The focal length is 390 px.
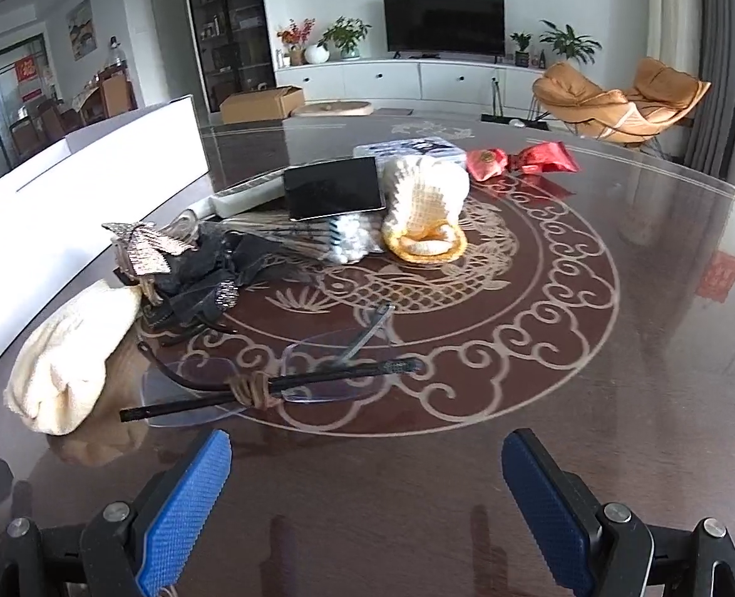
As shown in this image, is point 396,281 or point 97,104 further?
point 97,104

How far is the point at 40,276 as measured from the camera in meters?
0.24

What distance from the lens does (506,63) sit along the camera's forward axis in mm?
2691

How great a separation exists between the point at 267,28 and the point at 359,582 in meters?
4.02

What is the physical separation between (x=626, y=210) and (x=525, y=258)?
0.16 m

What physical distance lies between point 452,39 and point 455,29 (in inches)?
3.64

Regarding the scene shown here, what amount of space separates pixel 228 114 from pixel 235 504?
11.580 ft

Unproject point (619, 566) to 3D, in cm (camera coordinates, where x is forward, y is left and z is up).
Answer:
(4.7, -4.8, -4.8)

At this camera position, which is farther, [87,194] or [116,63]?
[116,63]

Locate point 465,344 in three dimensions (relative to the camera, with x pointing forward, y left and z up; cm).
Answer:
(18.8, -4.9, -2.3)

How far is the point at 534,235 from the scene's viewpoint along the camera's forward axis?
0.870ft

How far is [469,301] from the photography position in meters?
0.21

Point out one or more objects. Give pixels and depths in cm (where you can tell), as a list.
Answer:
- red packet [526, 159]: 33.7 cm
- clear glasses [269, 380]
- black box [335, 189]: 22.6 cm

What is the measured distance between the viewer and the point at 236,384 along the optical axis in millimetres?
145

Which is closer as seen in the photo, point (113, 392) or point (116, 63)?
point (113, 392)

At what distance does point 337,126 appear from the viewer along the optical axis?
1.769 ft

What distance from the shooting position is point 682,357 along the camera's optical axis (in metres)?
0.17

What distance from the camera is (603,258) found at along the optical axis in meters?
0.24
